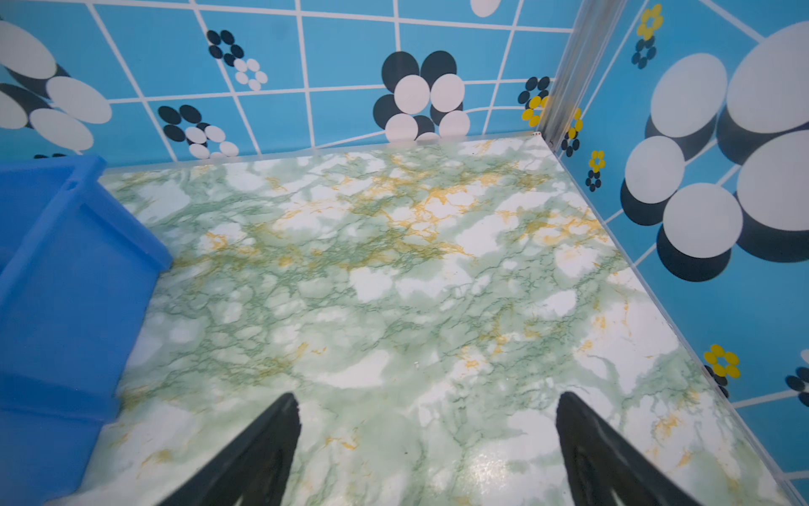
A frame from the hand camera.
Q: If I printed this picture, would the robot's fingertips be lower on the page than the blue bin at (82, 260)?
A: Yes.
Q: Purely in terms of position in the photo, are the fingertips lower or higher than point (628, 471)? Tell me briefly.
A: The fingertips are higher in the photo.
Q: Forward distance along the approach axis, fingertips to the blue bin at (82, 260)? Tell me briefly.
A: 124 mm forward.
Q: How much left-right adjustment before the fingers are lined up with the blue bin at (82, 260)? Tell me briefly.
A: Looks like 246 mm left.
